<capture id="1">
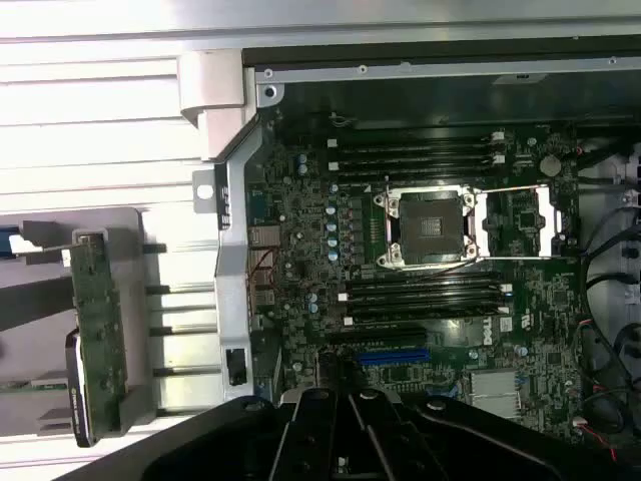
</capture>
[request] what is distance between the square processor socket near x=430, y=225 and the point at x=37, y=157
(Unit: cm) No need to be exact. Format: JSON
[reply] {"estimate_cm": 37}
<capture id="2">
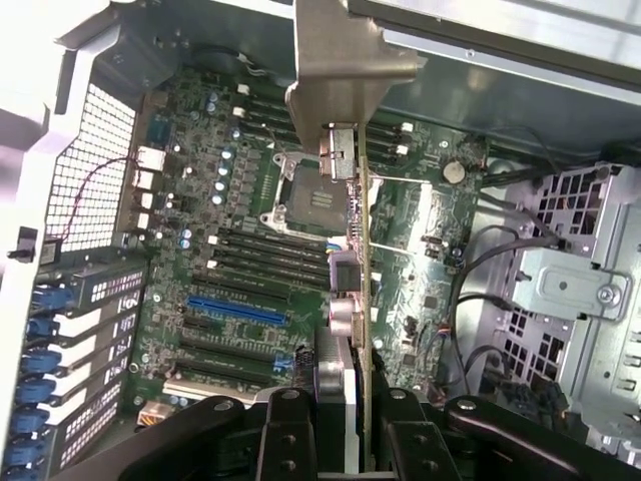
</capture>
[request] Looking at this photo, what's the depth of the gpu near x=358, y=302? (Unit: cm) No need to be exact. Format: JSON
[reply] {"estimate_cm": 13}
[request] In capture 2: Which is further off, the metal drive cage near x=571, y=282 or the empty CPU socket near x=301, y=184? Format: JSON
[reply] {"estimate": "empty CPU socket"}
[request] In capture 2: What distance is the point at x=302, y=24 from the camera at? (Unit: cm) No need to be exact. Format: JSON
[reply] {"estimate_cm": 9}
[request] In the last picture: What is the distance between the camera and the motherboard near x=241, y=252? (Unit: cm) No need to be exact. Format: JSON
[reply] {"estimate_cm": 36}
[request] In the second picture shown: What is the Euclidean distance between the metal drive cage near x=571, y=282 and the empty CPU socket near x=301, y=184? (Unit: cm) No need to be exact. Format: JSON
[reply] {"estimate_cm": 23}
